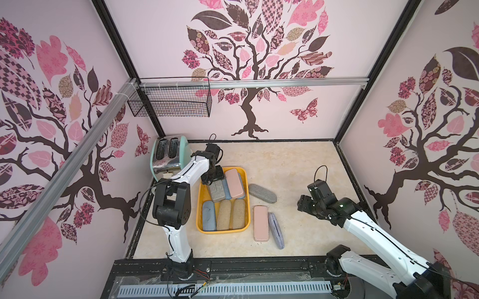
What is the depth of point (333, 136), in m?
1.271
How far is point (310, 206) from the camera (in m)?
0.708
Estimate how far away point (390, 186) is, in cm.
84.4
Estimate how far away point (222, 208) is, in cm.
88.5
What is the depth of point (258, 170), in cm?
108.2
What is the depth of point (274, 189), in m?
1.004
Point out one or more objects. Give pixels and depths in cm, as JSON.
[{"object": "beige glasses case in tray", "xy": [238, 214], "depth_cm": 86.8}, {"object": "lavender glasses case", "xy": [275, 226], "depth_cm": 81.2}]
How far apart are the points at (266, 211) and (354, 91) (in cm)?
83.8
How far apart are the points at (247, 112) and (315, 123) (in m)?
0.461
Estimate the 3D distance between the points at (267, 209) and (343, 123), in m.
0.758
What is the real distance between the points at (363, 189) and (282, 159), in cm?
48.8
